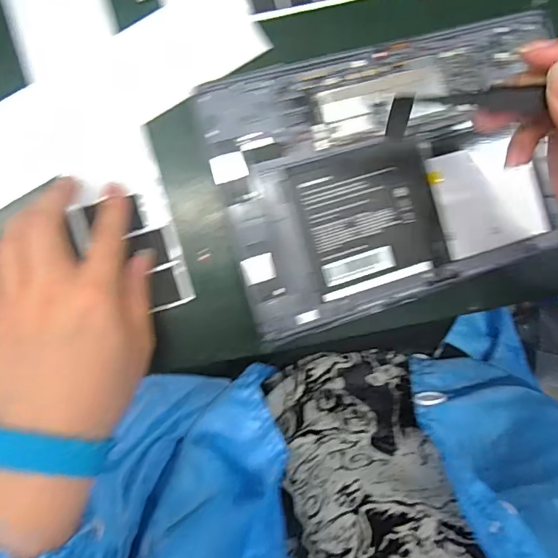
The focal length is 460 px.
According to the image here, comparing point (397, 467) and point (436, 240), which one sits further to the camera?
point (436, 240)

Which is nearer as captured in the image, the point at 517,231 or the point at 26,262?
the point at 26,262

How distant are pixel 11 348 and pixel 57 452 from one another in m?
0.06

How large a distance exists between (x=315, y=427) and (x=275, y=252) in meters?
0.13

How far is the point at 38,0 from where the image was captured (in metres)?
0.29

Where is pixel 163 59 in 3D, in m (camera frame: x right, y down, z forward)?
(-0.078, -0.148, 0.299)

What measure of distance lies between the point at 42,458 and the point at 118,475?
26.4cm

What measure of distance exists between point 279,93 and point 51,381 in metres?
0.21

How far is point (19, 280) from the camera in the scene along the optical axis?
0.817ft

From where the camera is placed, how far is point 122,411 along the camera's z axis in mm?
267

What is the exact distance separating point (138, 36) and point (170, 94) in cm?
4.3

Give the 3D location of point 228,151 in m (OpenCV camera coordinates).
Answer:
(-0.032, -0.082, 0.287)

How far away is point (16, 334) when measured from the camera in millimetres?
247

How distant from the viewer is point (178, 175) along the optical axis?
0.31 metres

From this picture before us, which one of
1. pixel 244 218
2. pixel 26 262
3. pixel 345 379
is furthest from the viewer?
pixel 345 379

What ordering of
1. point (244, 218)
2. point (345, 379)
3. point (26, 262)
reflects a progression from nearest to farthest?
point (26, 262), point (244, 218), point (345, 379)

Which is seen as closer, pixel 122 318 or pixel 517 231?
pixel 122 318

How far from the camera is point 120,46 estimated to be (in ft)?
0.97

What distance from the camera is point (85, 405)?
24.4 cm

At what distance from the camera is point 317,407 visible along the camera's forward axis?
14.24 inches

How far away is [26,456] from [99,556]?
0.272 feet

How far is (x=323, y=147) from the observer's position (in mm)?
293

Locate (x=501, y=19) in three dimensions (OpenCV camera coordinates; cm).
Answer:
(16.1, -18.7, 30.6)
